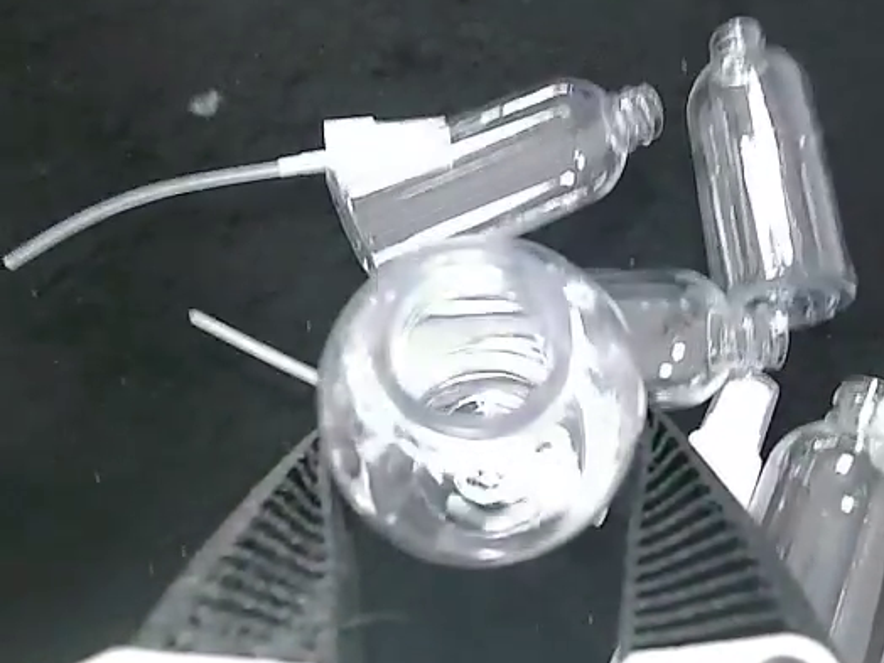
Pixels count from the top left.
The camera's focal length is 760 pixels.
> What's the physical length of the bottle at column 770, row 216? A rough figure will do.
around 4 inches
